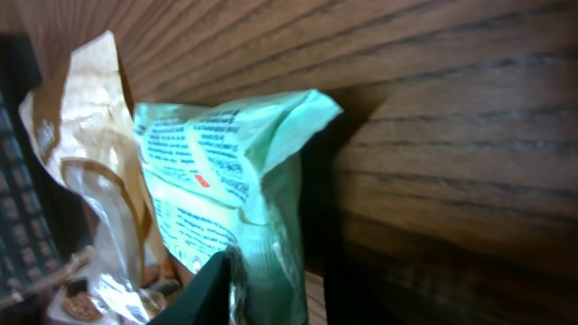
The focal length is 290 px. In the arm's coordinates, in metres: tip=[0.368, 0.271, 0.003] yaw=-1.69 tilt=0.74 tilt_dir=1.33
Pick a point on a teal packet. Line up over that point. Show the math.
Teal packet: pixel (219, 154)
Where the gripper would land: (285, 268)
Offset right in the picture ≈ -0.012 m
Offset up in the picture ≈ 0.039 m
Picture right, in the arm's axes = (cos(yaw), sin(yaw)) = (cos(-1.69), sin(-1.69)) = (-0.119, -0.993)
Picture up, in the arm's axes = (-sin(yaw), cos(yaw)) = (0.993, -0.119)
Move = offset right * picture right + offset up * picture up = -0.012 * (-0.119, -0.993) + 0.039 * (0.993, -0.119) = (0.040, 0.007) m
New position = tip + move = (0.368, 0.271) + (0.040, 0.007) = (0.408, 0.278) m
Length of the move = sqrt(0.040^2 + 0.007^2) = 0.041 m
Lined up before moving (within 0.02 m)? 0.041 >= 0.02, so no
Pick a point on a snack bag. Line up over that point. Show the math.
Snack bag: pixel (75, 116)
Where the gripper would land: (285, 268)
Offset right in the picture ≈ -0.165 m
Offset up in the picture ≈ 0.030 m
Picture right, in the arm's axes = (cos(yaw), sin(yaw)) = (cos(-1.69), sin(-1.69)) = (-0.119, -0.993)
Picture up, in the arm's axes = (-sin(yaw), cos(yaw)) = (0.993, -0.119)
Move = offset right * picture right + offset up * picture up = -0.165 * (-0.119, -0.993) + 0.030 * (0.993, -0.119) = (0.049, 0.160) m
New position = tip + move = (0.368, 0.271) + (0.049, 0.160) = (0.417, 0.431) m
Length of the move = sqrt(0.049^2 + 0.160^2) = 0.167 m
Lined up before moving (within 0.02 m)? 0.167 >= 0.02, so no
